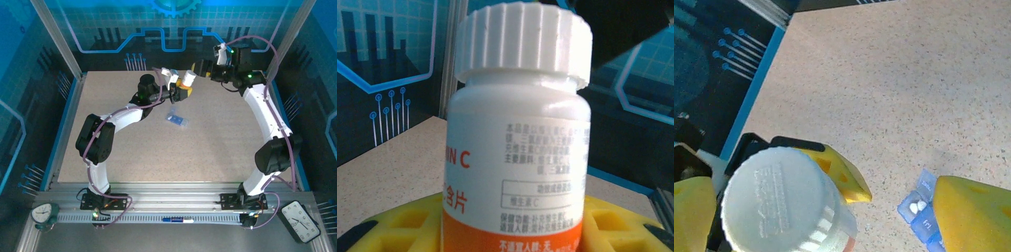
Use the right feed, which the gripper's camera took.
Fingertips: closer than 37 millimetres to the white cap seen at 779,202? Yes
